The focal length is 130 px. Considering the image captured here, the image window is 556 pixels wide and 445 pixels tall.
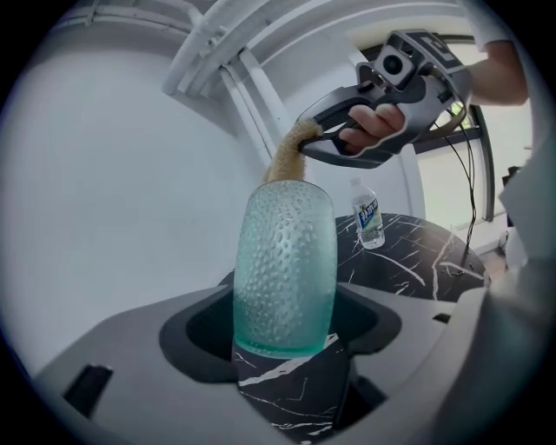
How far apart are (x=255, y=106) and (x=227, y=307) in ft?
3.085

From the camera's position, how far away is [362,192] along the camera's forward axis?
0.286 meters

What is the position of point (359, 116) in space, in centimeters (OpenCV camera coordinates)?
(5.7, -7.4, 6.9)

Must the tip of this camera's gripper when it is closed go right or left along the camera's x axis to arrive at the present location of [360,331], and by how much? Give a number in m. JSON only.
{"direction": "right", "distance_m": 0.044}

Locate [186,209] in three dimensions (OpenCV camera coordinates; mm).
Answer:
(-484, -59, 604)

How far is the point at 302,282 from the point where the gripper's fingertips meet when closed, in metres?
0.034

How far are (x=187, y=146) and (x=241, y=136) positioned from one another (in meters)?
0.483

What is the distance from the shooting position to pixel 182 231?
0.567 meters

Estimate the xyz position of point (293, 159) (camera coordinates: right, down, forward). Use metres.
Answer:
(0.015, -0.064, 0.128)

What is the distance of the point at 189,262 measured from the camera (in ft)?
1.840

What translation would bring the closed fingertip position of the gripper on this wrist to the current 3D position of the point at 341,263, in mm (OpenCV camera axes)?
(163, 62, 216)

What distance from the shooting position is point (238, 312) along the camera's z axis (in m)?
0.085

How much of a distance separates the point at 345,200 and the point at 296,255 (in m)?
0.861

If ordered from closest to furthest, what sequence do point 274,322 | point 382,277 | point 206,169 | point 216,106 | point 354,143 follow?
point 274,322, point 354,143, point 382,277, point 206,169, point 216,106

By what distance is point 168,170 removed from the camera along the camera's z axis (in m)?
0.553

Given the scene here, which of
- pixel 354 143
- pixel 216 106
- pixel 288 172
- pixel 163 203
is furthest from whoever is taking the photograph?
pixel 216 106

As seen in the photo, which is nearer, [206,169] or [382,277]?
[382,277]

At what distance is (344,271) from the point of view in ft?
0.970

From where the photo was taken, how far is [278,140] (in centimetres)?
67.5

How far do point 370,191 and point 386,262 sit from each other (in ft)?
0.576

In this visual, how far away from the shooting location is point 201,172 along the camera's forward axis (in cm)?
71.0

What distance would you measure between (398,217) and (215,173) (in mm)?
985

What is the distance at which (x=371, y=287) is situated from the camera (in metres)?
0.218

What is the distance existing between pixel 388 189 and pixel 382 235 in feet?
1.939

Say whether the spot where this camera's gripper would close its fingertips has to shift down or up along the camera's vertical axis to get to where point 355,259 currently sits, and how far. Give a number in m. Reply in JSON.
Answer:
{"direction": "down", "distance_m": 0.050}

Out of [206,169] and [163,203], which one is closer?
[163,203]

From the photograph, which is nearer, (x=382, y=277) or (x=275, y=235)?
(x=275, y=235)
